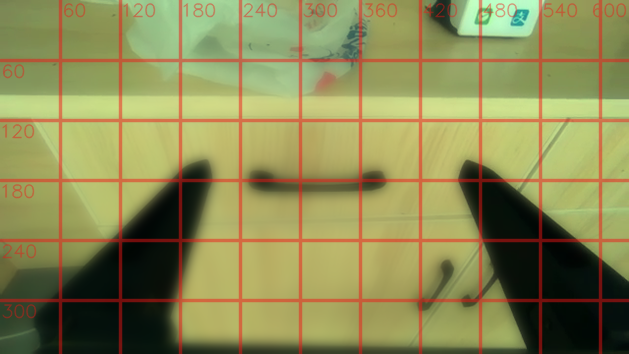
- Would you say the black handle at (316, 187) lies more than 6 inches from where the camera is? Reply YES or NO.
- YES
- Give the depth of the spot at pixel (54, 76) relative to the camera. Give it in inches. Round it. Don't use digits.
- ten inches
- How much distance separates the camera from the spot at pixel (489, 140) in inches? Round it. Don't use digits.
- eleven inches
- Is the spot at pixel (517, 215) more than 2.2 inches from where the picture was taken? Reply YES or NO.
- YES
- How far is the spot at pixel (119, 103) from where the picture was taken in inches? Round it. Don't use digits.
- nine inches
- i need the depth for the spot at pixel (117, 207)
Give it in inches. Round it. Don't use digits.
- twelve inches
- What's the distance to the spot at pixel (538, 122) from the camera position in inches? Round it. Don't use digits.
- eleven inches
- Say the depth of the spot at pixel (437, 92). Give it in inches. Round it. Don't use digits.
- ten inches
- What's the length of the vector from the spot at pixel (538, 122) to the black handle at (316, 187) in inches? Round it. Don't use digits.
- eight inches
